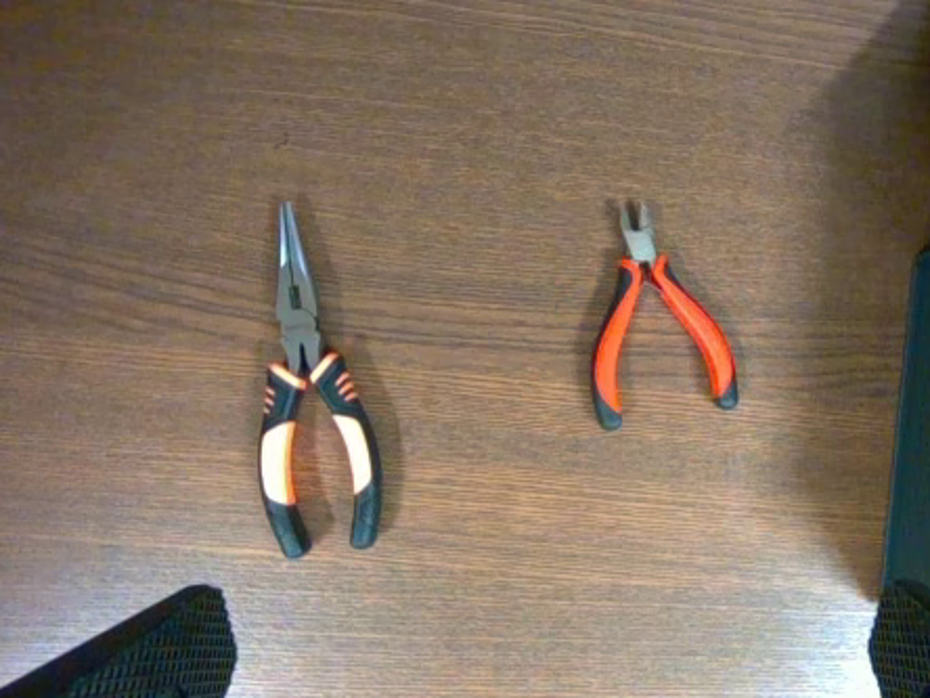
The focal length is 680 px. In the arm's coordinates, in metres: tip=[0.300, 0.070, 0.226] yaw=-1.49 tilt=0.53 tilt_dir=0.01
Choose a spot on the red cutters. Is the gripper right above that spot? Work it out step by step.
Red cutters: at (692, 319)
Going straight down, the gripper lands at: (532, 481)
Offset right in the picture ≈ 0.076 m
Offset up in the picture ≈ 0.079 m
Picture right, in the arm's axes = (cos(yaw), sin(yaw)) = (cos(-1.49), sin(-1.49)) = (0.081, -0.997)
Picture up, in the arm's axes = (-sin(yaw), cos(yaw)) = (0.997, 0.081)
Move = offset right * picture right + offset up * picture up = 0.076 * (0.081, -0.997) + 0.079 * (0.997, 0.081) = (0.085, -0.069) m
Goal = tip + move = (0.300, 0.070) + (0.085, -0.069) = (0.385, 0.001) m
Length of the move = sqrt(0.085^2 + (-0.069)^2) = 0.109 m
Lined up (within 0.02 m)? 0.109 >= 0.02, so no
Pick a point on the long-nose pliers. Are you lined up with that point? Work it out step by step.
Long-nose pliers: at (298, 336)
Going straight down, the gripper lands at: (532, 481)
Offset right in the picture ≈ -0.109 m
Offset up in the picture ≈ 0.067 m
Picture right, in the arm's axes = (cos(yaw), sin(yaw)) = (cos(-1.49), sin(-1.49)) = (0.081, -0.997)
Picture up, in the arm's axes = (-sin(yaw), cos(yaw)) = (0.997, 0.081)
Move = offset right * picture right + offset up * picture up = -0.109 * (0.081, -0.997) + 0.067 * (0.997, 0.081) = (0.058, 0.114) m
Goal = tip + move = (0.300, 0.070) + (0.058, 0.114) = (0.358, 0.184) m
Length of the move = sqrt(0.058^2 + 0.114^2) = 0.128 m
Lined up (within 0.02 m)? 0.128 >= 0.02, so no
